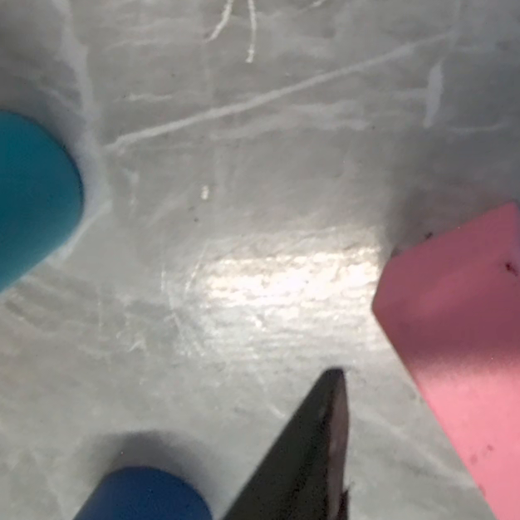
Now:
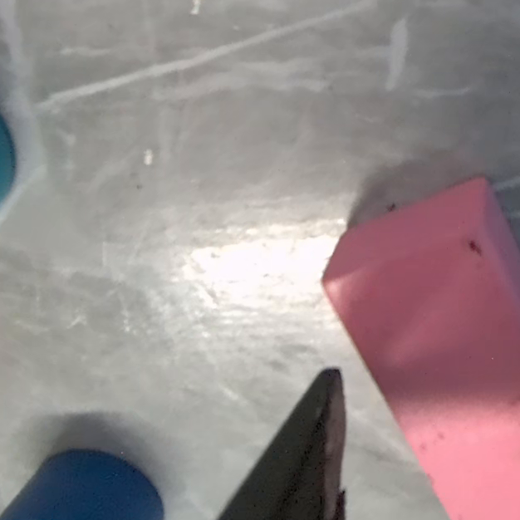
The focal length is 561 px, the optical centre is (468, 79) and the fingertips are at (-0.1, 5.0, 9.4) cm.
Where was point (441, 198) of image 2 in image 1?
[476, 224]
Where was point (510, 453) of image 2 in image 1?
out of view
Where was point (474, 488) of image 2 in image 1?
out of view
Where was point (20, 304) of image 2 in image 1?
[84, 330]
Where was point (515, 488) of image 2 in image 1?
out of view
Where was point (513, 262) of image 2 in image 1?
out of view
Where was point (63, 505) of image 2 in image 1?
[123, 519]
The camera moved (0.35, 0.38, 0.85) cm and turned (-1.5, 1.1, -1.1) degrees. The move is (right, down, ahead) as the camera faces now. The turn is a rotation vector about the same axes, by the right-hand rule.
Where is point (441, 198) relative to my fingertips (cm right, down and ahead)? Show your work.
Same point in image 1: (476, 224)
Lens distortion: small
Corrected for the turn = (476, 224) rotated by (1.5, -1.1, 1.1) degrees = (463, 208)
Parallax in x = 463 - 441 = 22 px
Pixels from centre = 463 - 468 = -5 px
Depth = (focal length * move right - pixels from centre * move ahead) / parallax = (561 * 0.35 - (-5) * 0.85) / 22 = (196.35 - (-4.25)) / 22 = 200.6 / 22 = 9.1 cm
Right of the camera = (x - centre x) * depth / focal length = (441 - 468) * 9.1 / 561 = -0.4 cm
Down from the camera = (y - centre y) * depth / focal length = (198 - 79) * 9.1 / 561 = 1.9 cm
From the fingertips = (right, down, depth) - fingertips = (-0.4, 1.9, 9.1) - (-0.1, 5.0, 9.4) = (-0.3, -3.1, -0.3) cm
Would closing now pinch that exact spot? no
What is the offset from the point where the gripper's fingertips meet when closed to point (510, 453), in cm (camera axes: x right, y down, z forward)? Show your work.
Same point in image 1: out of view, so can't triangulate
Depth ≈ 9.3 cm
Right of the camera ≈ 0.7 cm
Down from the camera ≈ 5.8 cm
From the fingertips = (right, down, depth) - fingertips = (0.7, 5.8, 9.3) - (-0.1, 5.0, 9.4) = (0.8, 0.8, -0.1) cm
Would closing now pinch that exact spot? yes
